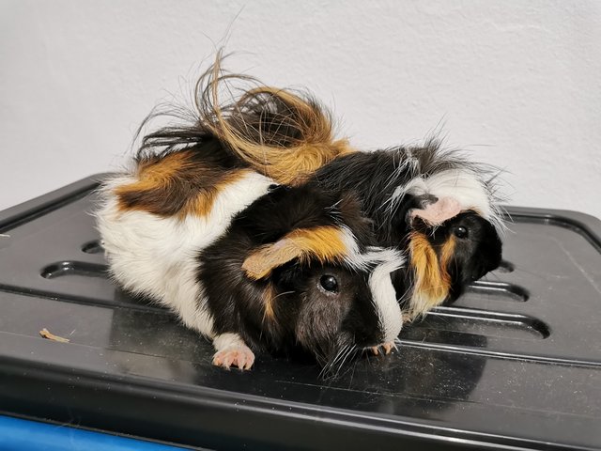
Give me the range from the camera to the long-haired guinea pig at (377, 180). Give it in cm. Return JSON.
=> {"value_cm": 56.9}
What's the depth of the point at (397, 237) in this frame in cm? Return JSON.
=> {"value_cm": 56.5}
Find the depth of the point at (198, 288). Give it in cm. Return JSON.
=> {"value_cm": 56.5}
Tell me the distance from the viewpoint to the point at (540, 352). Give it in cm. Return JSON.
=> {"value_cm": 56.8}
